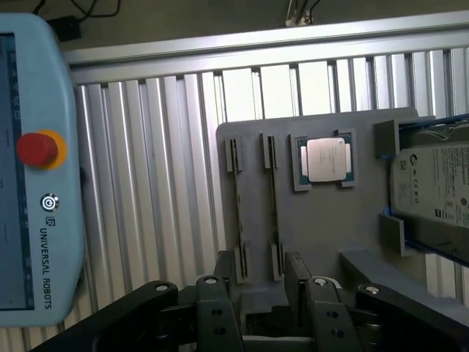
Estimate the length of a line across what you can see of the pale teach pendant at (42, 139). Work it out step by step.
Physical size ≈ 29.0 cm
Edge pixels: (42, 19), (42, 326)
Size in the image = 326 - 19 = 307 px
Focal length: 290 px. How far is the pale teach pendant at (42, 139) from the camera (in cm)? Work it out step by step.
Distance from the camera = focal length * physical size / size in the image = 290 * 29.0 / 307 = 27.4 cm
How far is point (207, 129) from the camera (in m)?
0.31
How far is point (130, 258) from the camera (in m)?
0.31
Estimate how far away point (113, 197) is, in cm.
31.1
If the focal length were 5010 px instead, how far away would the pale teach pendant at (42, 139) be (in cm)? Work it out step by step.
Distance from the camera = focal length * physical size / size in the image = 5010 * 29.0 / 307 = 473.3 cm
